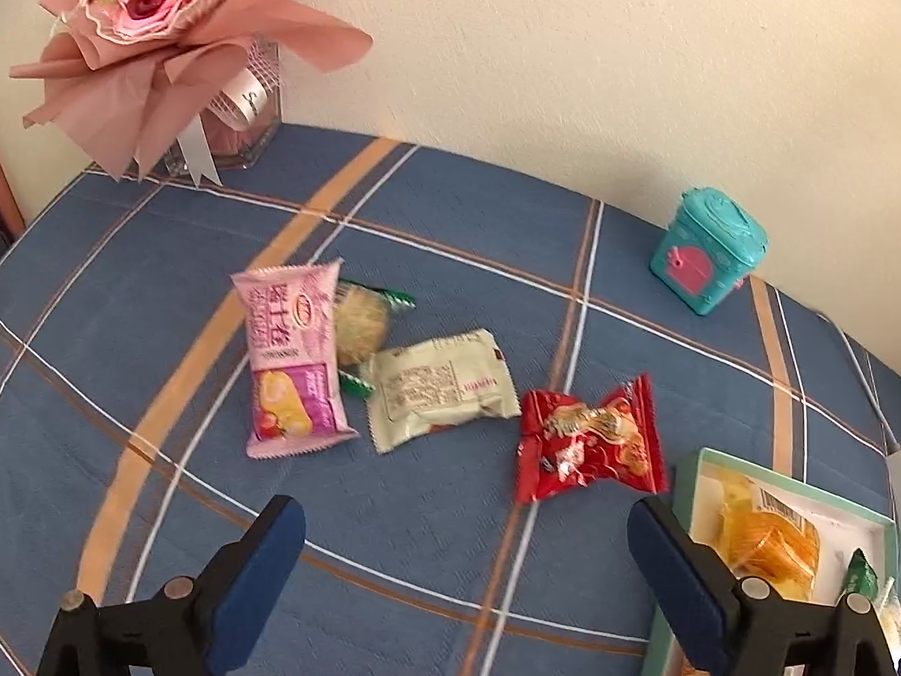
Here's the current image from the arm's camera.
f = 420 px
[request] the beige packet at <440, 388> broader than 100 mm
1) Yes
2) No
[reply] 2
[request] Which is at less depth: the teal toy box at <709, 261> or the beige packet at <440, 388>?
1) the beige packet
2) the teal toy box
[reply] 1
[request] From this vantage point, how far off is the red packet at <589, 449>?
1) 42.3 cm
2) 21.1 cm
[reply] 2
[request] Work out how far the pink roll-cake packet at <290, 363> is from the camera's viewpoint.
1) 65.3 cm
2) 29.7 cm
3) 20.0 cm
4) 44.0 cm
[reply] 3
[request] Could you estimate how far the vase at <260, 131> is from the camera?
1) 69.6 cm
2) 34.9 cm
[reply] 2
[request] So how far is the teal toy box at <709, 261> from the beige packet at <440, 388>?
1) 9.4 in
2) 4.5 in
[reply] 1
